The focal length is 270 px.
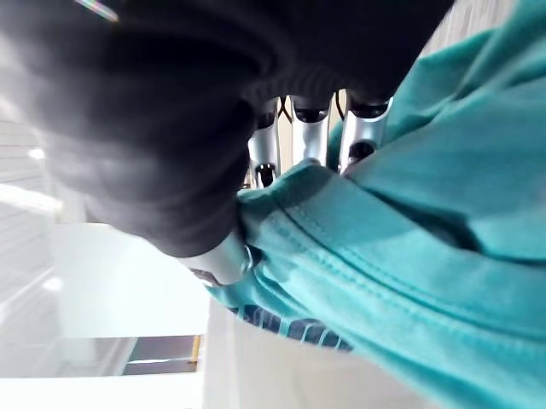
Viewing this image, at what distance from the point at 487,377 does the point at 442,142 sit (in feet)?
0.212

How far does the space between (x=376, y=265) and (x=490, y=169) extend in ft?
0.127

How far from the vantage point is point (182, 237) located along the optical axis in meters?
0.081

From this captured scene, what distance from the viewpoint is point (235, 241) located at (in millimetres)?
96

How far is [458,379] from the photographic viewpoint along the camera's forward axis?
77 millimetres

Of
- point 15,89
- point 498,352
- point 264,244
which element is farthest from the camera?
point 264,244

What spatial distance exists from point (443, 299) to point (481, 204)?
0.028 meters

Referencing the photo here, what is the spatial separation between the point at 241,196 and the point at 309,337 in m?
0.076

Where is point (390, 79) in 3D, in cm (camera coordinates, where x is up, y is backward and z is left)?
(3.8, -7.4, -3.6)

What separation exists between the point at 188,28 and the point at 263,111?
7.0 centimetres

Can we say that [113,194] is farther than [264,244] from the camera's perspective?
No

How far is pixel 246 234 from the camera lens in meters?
0.100

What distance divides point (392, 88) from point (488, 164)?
3.3 cm

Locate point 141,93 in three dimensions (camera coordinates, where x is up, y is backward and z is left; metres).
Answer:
(0.022, -0.048, 0.021)

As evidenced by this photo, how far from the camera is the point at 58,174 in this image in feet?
0.211

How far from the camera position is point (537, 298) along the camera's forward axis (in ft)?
0.202

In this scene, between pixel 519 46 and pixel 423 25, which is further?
pixel 519 46

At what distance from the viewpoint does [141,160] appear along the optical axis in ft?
0.187

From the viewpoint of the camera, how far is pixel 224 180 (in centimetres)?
7.4

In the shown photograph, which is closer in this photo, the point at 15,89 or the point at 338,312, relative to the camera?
the point at 15,89

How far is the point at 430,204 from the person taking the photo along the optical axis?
0.079m

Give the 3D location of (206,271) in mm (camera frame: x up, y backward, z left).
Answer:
(-20, -98, 20)

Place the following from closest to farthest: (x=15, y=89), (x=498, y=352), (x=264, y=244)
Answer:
1. (x=15, y=89)
2. (x=498, y=352)
3. (x=264, y=244)
